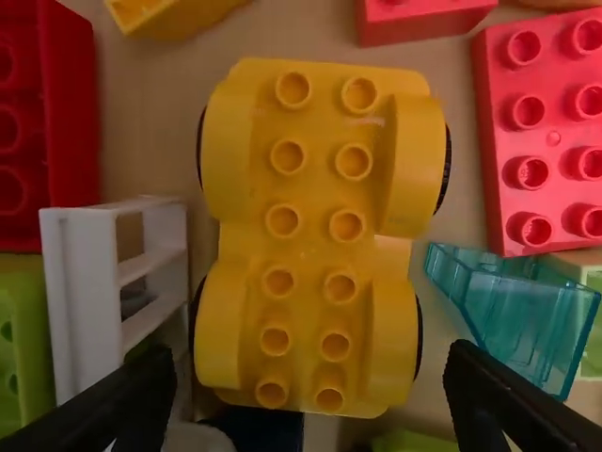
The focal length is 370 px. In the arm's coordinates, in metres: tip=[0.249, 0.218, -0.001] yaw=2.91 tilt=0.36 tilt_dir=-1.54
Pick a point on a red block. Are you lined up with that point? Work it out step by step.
Red block: at (49, 87)
Going straight down, the gripper lands at: (313, 352)
Error right in the image ≈ -0.068 m
Error up in the image ≈ 0.072 m
Image right, in the arm's axes = (cos(yaw), sin(yaw)) = (cos(2.91), sin(2.91)) = (-0.973, 0.230)
Image up, in the arm's axes = (-sin(yaw), cos(yaw)) = (-0.230, -0.973)
Move = error right × image right + error up × image up = -0.068 × (-0.973, 0.230) + 0.072 × (-0.230, -0.973) = (0.050, -0.086) m
Goal = tip + move = (0.249, 0.218) + (0.050, -0.086) = (0.299, 0.132) m
Length of the move = √(0.050² + (-0.086)²) = 0.099 m
Lined up (within 0.02 m)? 0.099 ≥ 0.02, so no
